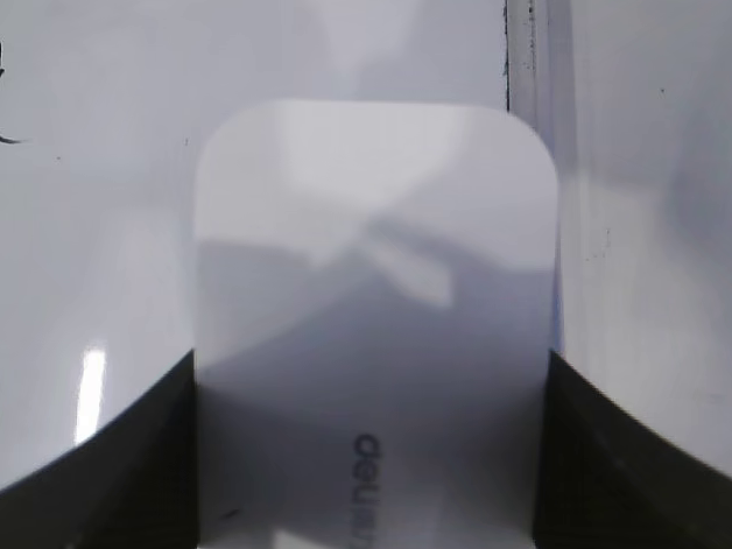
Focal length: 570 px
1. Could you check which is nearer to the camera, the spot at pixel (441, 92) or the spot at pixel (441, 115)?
spot at pixel (441, 115)
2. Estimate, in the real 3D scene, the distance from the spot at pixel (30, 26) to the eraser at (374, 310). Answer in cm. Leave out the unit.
29.1
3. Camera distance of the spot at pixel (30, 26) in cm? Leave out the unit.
29.0
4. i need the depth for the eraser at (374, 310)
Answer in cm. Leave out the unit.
9.7
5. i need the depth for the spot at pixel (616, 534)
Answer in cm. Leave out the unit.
7.5
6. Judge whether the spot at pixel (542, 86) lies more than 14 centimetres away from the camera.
Yep
